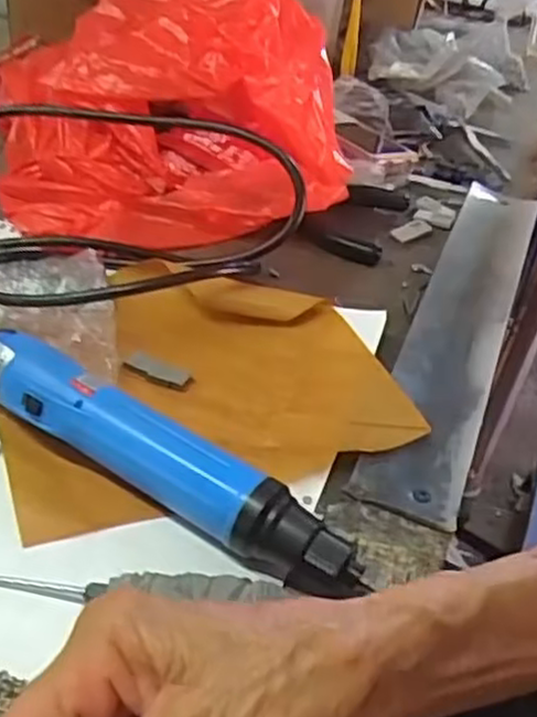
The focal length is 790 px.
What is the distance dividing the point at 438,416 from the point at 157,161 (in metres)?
0.283

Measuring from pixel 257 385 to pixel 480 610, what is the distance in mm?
201

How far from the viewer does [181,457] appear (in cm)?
34.0

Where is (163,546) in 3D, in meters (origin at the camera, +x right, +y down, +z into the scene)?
(-0.045, 0.080, 0.337)

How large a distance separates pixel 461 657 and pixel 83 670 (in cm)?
11.1

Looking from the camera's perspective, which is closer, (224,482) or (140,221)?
(224,482)

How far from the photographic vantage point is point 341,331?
0.448 metres

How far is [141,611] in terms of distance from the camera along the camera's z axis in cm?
21.4

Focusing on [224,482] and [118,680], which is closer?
[118,680]

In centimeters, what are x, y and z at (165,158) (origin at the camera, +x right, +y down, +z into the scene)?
(-7.5, -14.7, 57.5)

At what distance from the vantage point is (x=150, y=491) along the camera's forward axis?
344 millimetres

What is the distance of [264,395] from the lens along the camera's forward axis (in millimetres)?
410

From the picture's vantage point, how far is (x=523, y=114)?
749 millimetres

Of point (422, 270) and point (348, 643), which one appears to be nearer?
point (348, 643)

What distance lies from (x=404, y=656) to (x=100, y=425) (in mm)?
181

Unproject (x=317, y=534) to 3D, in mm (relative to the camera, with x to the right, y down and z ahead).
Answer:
(19, 71, 319)

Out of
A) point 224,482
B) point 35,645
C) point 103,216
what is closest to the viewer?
point 35,645

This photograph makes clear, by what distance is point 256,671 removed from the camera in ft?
0.655

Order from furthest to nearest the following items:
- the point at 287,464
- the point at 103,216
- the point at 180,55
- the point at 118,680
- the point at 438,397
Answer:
the point at 180,55 > the point at 103,216 > the point at 438,397 > the point at 287,464 > the point at 118,680

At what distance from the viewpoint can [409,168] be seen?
0.618 m

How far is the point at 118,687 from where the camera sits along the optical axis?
0.676 ft

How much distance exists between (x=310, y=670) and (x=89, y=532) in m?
0.160

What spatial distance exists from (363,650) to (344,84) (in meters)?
0.586
